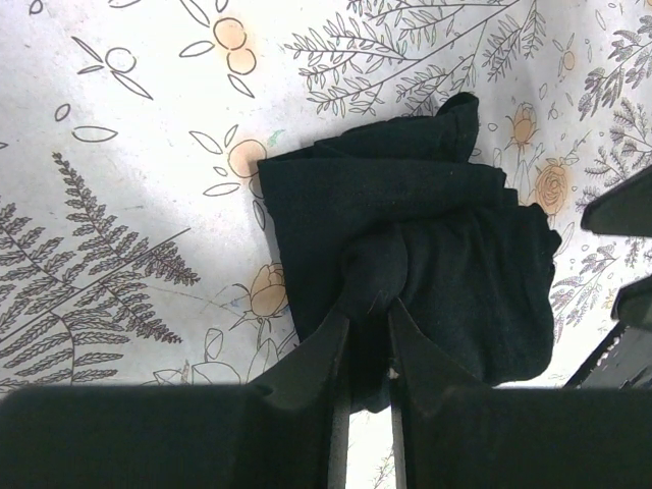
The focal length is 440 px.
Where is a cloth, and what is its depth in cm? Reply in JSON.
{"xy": [401, 223], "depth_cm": 14.8}
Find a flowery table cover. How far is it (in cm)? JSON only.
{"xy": [122, 101], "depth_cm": 11.7}
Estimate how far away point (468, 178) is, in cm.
16.1
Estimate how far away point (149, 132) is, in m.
0.12
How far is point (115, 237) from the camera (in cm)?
12.0
